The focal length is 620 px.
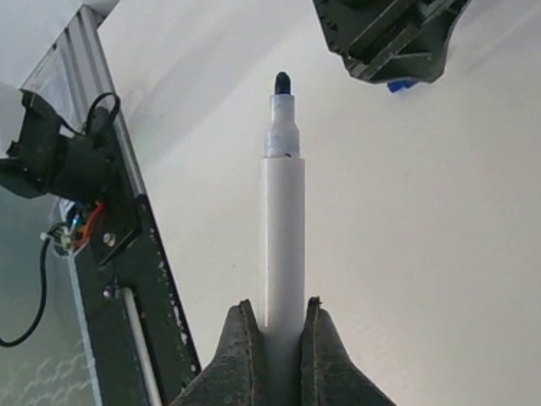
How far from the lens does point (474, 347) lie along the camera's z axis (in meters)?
0.36

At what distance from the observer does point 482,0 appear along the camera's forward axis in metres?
0.44

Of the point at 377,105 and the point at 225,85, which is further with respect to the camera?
the point at 225,85

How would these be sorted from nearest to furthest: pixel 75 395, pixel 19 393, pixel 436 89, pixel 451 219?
pixel 451 219 < pixel 436 89 < pixel 75 395 < pixel 19 393

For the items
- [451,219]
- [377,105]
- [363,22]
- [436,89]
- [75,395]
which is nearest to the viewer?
[363,22]

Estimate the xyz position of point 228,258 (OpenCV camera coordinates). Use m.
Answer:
(-0.036, 0.048, 0.528)

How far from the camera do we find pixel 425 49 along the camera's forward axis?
38.3 centimetres

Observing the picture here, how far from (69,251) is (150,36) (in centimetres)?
26.1

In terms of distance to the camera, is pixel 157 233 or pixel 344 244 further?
pixel 157 233

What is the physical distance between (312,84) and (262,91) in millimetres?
59

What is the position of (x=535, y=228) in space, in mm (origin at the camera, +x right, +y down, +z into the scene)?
(157, 15, 360)

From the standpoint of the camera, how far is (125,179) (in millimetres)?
658

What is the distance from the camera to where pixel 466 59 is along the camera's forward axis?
1.417ft

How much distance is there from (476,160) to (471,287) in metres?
0.08

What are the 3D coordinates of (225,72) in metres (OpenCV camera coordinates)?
(-0.043, -0.125, 0.614)

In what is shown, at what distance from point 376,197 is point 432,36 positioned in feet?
0.40

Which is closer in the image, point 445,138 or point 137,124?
point 445,138

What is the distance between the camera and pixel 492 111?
1.329 feet

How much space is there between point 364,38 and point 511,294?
0.556 ft

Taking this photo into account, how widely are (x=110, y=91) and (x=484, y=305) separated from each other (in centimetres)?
53.9

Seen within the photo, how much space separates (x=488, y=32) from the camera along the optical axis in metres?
0.43

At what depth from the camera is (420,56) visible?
0.39 metres

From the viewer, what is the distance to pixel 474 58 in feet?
1.40
